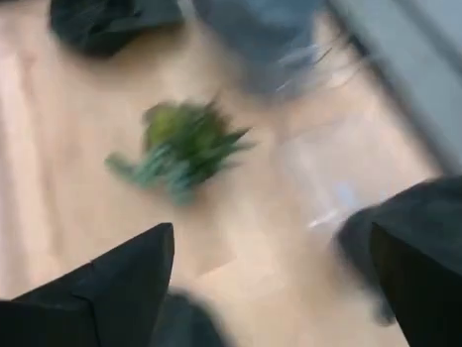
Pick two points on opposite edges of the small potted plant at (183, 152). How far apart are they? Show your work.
Real span ~ 10.6 cm
Edges: (144, 119), (211, 176)
Span in the image = sqrt((211 - 144)**2 + (176 - 119)**2) = 88 px
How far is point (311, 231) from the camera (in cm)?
39.9
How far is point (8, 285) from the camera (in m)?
0.370
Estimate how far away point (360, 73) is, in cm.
49.8
